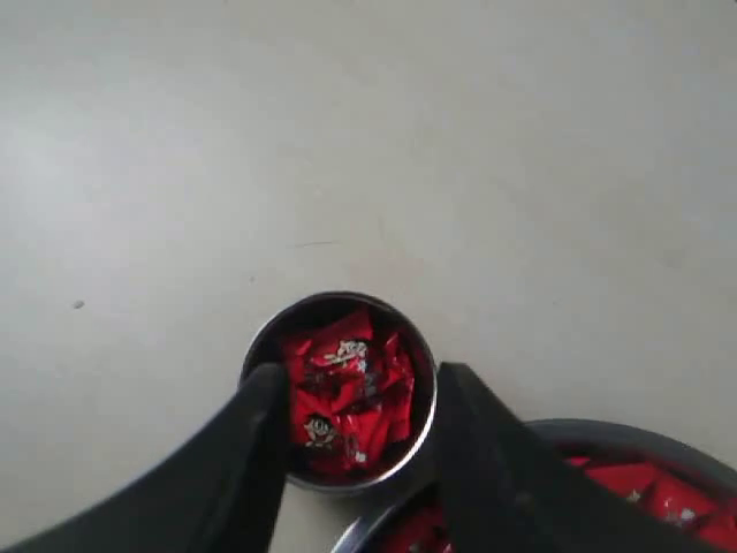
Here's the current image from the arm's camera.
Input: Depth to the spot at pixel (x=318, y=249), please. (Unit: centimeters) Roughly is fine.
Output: roughly 28 centimeters
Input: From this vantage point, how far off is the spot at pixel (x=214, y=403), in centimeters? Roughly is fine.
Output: roughly 26 centimeters
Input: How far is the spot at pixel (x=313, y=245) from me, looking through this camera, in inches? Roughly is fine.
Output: roughly 11 inches
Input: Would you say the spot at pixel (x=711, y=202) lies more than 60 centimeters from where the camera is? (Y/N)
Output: N
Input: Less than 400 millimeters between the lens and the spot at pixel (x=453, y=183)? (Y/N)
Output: Y
